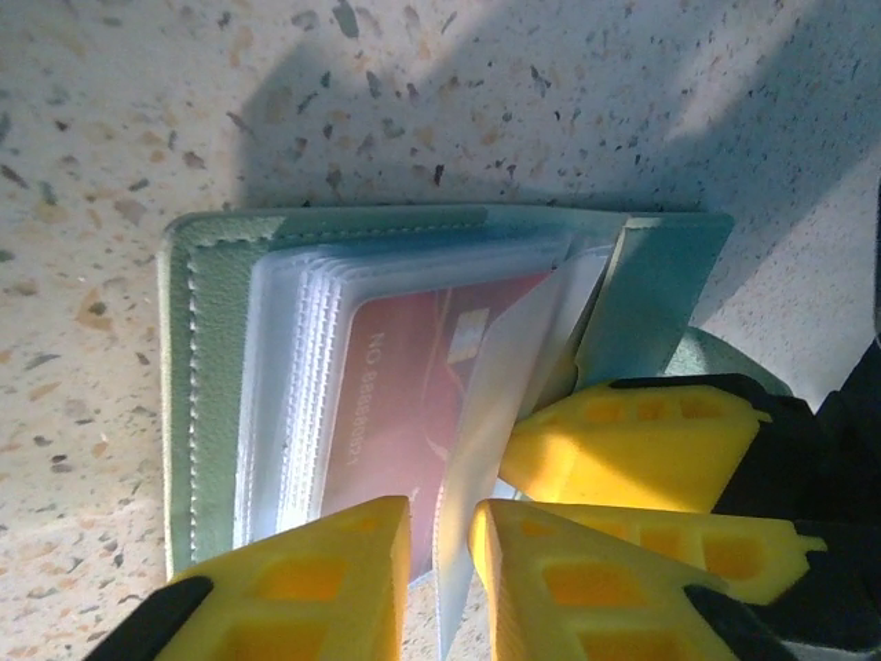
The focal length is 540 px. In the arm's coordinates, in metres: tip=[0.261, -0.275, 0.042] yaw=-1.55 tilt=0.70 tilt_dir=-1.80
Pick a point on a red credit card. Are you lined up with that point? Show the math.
Red credit card: at (413, 400)
Going straight down, the gripper lands at: (388, 462)
Error right in the image: about 0.007 m
Error up in the image: about 0.013 m
Image right, in the arm's axes = (cos(yaw), sin(yaw)) = (cos(-1.55), sin(-1.55)) = (0.021, -1.000)
Image up, in the arm's axes = (-sin(yaw), cos(yaw)) = (1.000, 0.021)
Move = error right * image right + error up * image up = 0.007 * (0.021, -1.000) + 0.013 * (1.000, 0.021) = (0.013, -0.007) m
Goal = tip + move = (0.261, -0.275) + (0.013, -0.007) = (0.274, -0.282) m
Length of the move = sqrt(0.013^2 + (-0.007)^2) = 0.015 m
Lined up (within 0.02 m)? 0.015 < 0.02, so yes
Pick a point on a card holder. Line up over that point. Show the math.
Card holder: at (207, 386)
Going straight down, the gripper lands at: (388, 462)
Error right in the image: about -0.024 m
Error up in the image: about 0.030 m
Image right, in the arm's axes = (cos(yaw), sin(yaw)) = (cos(-1.55), sin(-1.55)) = (0.021, -1.000)
Image up, in the arm's axes = (-sin(yaw), cos(yaw)) = (1.000, 0.021)
Move = error right * image right + error up * image up = -0.024 * (0.021, -1.000) + 0.030 * (1.000, 0.021) = (0.029, 0.025) m
Goal = tip + move = (0.261, -0.275) + (0.029, 0.025) = (0.290, -0.250) m
Length of the move = sqrt(0.029^2 + 0.025^2) = 0.038 m
Lined up to begin with (within 0.02 m)? 0.038 >= 0.02, so no
